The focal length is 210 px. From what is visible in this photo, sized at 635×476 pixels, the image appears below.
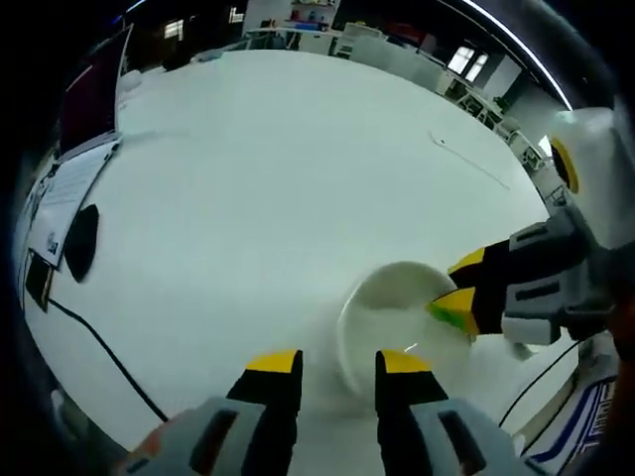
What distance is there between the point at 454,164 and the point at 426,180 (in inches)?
5.74

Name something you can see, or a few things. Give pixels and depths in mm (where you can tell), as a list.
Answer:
- open laptop [89,114]
- black cable [119,364]
- phone [38,280]
- large round white tabletop [278,169]: 229 mm
- dark mouse [79,241]
- white saucer [392,323]

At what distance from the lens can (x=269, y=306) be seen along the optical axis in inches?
6.54

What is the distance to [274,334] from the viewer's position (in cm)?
15.8

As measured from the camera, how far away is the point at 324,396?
146mm

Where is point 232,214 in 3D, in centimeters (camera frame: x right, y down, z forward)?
(-10.1, -4.3, 19.1)

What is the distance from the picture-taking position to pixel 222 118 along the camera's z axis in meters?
0.252

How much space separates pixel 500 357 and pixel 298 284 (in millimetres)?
291

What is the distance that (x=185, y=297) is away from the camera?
0.149 metres

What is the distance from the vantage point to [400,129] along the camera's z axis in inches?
13.74

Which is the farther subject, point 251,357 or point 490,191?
point 490,191

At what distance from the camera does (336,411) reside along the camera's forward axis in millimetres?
142

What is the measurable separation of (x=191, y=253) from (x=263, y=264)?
0.073 meters

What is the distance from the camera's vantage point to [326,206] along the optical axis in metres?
0.221

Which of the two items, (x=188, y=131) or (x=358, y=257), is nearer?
(x=358, y=257)

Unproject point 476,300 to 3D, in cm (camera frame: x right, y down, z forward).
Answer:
(8.7, 2.7, 10.4)

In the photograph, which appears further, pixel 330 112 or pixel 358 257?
pixel 330 112

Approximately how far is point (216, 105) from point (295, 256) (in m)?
0.345
